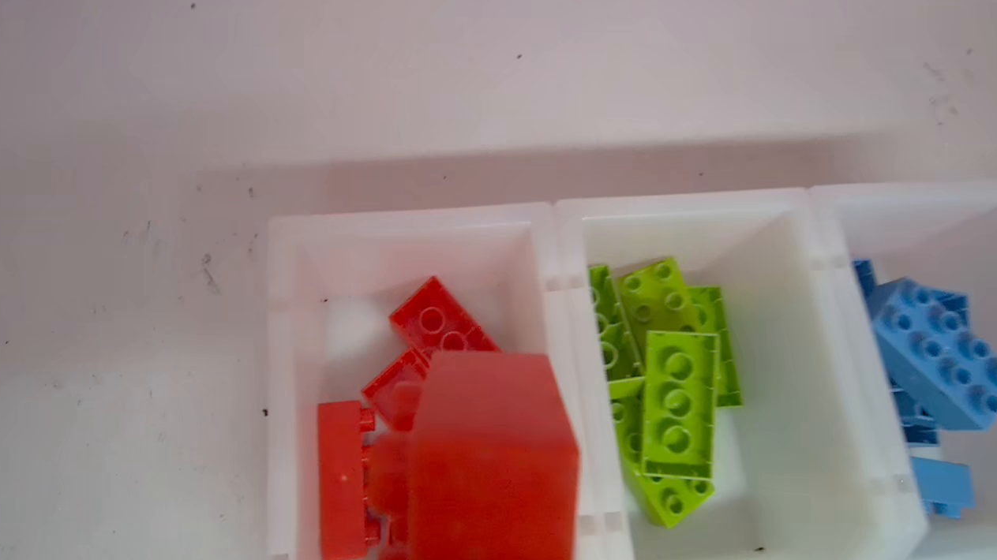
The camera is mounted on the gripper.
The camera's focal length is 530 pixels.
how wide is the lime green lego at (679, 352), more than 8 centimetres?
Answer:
No
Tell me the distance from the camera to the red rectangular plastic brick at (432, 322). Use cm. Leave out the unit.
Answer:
27.5
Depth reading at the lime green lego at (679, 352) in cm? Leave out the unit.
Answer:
24.9
